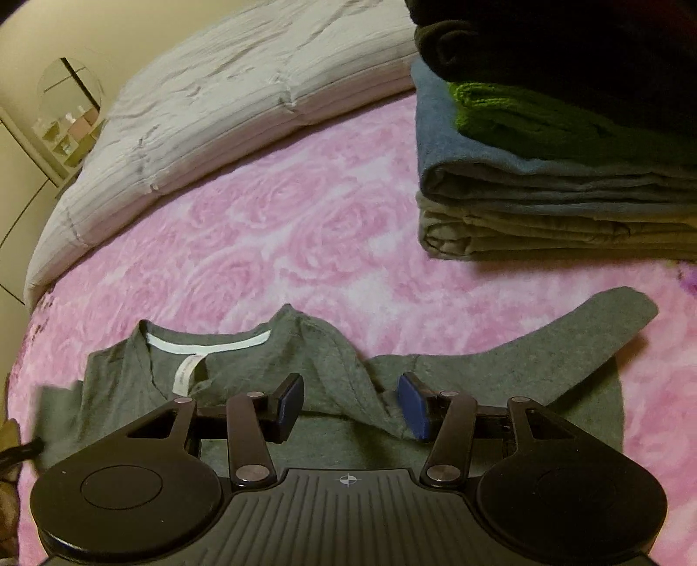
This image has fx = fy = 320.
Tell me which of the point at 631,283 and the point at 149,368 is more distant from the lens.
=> point at 149,368
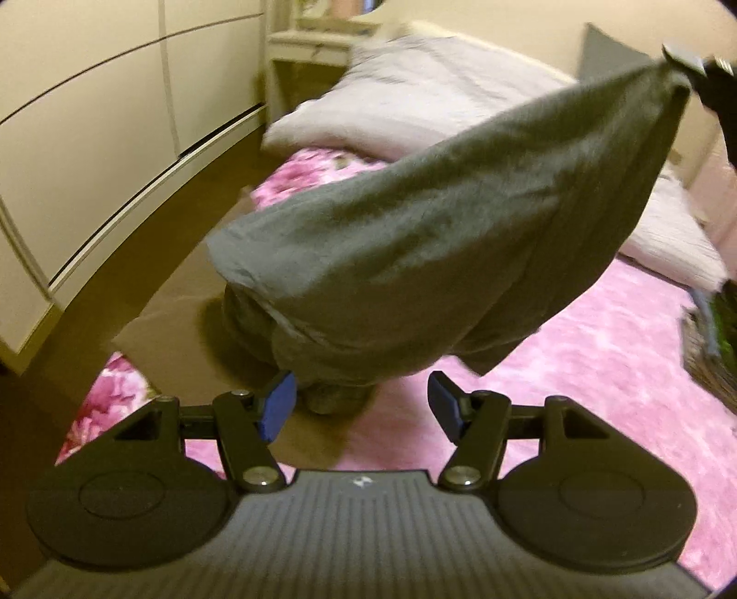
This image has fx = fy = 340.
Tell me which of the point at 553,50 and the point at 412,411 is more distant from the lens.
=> point at 553,50
